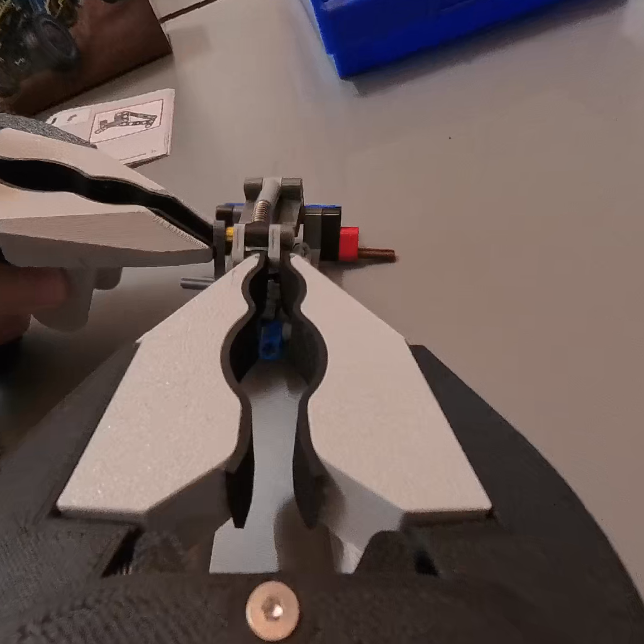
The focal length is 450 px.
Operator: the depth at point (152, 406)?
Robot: 77mm
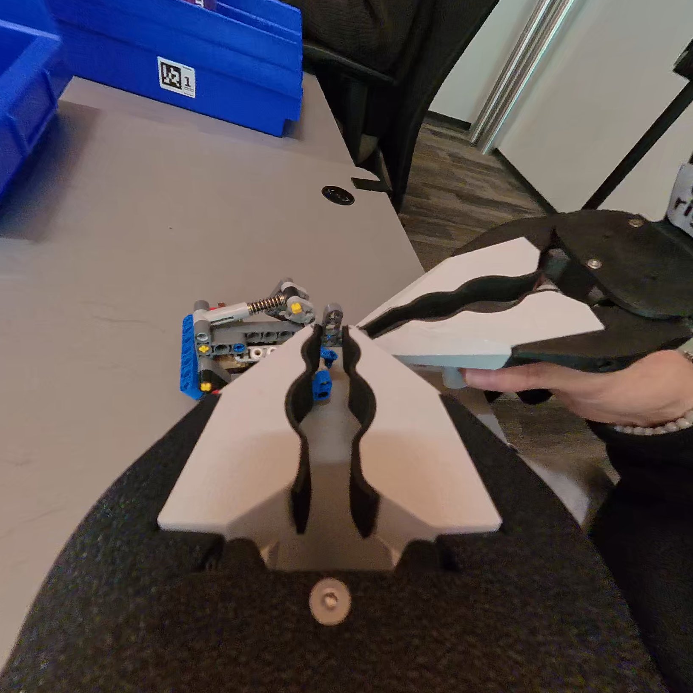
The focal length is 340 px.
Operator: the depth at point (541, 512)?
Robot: 66mm
